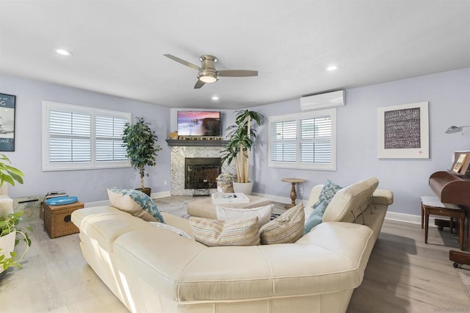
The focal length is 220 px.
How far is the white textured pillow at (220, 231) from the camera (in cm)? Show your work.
Edges: (191, 231), (259, 230)
Actual size ≈ 37.6 cm
Size in the image = √((259 - 191)² + (231 - 230)²) = 68 px
Distance from the camera = focal length · actual size / size in the image = 220 · 37.6 / 68 = 121.6 cm
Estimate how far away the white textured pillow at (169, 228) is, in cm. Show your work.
Edges: (150, 221), (192, 238)
Actual size ≈ 31.5 cm
Size in the image = √((192 - 150)² + (238 - 221)²) = 45 px
Distance from the camera = focal length · actual size / size in the image = 220 · 31.5 / 45 = 154.0 cm
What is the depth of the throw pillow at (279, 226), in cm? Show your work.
Edges: (260, 244), (304, 216)
Actual size ≈ 32.1 cm
Size in the image = √((304 - 260)² + (244 - 216)²) = 52 px
Distance from the camera = focal length · actual size / size in the image = 220 · 32.1 / 52 = 135.8 cm
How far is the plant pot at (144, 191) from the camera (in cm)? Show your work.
Edges: (134, 188), (150, 196)
Actual size ≈ 40.9 cm
Size in the image = √((150 - 134)² + (196 - 188)²) = 18 px
Distance from the camera = focal length · actual size / size in the image = 220 · 40.9 / 18 = 499.9 cm
